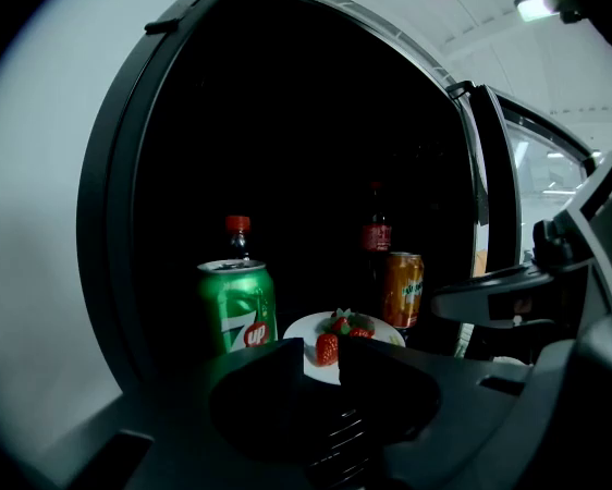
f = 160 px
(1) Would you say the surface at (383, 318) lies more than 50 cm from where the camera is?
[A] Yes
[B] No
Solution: [B]
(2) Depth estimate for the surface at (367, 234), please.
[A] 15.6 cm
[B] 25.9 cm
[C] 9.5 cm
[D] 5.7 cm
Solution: [B]
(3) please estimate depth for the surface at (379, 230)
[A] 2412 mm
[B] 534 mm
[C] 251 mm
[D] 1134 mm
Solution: [C]
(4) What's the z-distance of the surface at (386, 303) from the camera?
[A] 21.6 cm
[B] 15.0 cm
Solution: [A]
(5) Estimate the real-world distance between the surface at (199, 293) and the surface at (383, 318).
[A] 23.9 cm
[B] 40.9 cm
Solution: [A]
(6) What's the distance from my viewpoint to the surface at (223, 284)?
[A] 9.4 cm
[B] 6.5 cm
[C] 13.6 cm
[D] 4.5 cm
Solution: [A]
